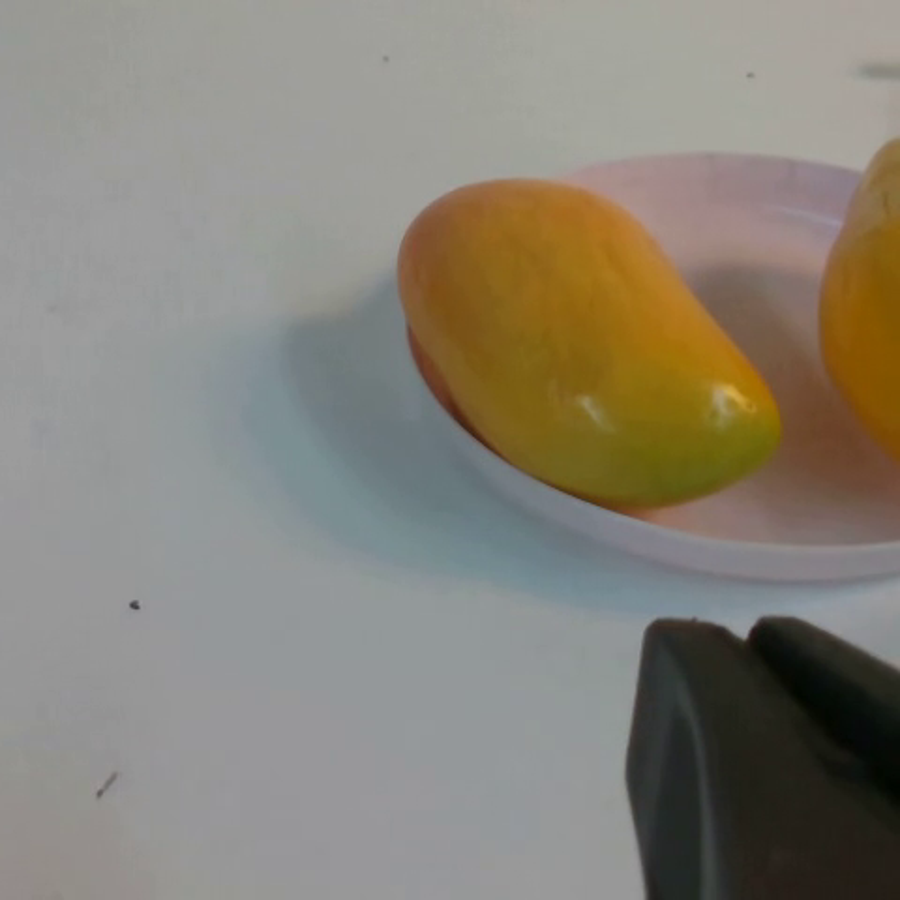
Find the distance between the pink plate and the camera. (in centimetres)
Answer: 38.3 centimeters
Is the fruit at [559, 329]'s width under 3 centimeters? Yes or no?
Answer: no
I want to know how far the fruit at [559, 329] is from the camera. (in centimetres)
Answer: 27.0 centimeters
